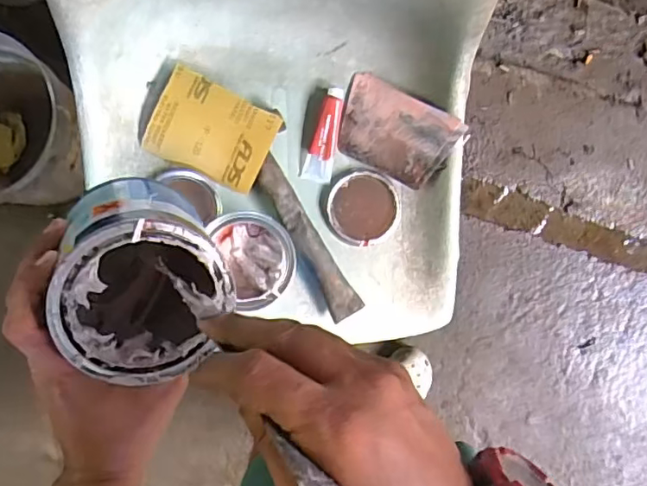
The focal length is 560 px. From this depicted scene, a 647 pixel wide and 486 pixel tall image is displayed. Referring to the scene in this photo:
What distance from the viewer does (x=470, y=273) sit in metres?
1.303

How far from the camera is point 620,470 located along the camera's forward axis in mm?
1309

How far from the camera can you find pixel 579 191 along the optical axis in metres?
1.308

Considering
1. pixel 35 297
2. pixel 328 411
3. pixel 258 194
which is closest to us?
pixel 328 411

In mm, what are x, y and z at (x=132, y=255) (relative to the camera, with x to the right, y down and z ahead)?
(-144, 9, 426)

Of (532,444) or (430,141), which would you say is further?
(532,444)

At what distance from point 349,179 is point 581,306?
87.1cm

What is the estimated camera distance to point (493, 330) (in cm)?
130.6

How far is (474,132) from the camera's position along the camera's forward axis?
1.321m

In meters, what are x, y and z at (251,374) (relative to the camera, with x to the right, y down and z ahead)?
(-0.031, 0.056, 0.239)

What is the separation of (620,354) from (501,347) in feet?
0.957

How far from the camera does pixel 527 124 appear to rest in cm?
130.7

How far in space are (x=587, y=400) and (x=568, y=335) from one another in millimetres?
163

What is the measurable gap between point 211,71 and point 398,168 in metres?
0.261

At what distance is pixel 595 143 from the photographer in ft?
4.286

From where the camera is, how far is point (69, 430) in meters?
0.367

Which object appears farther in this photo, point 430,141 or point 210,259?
point 430,141

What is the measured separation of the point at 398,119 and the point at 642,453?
1.121m

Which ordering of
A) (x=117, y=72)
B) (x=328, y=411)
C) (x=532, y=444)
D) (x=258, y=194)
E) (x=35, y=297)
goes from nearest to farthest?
1. (x=328, y=411)
2. (x=35, y=297)
3. (x=117, y=72)
4. (x=258, y=194)
5. (x=532, y=444)

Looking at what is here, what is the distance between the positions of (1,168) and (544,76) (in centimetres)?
127.5

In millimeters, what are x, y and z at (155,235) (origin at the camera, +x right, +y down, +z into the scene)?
(-99, -4, 331)

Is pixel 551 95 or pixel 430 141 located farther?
pixel 551 95

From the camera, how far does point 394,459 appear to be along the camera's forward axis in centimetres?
23.5
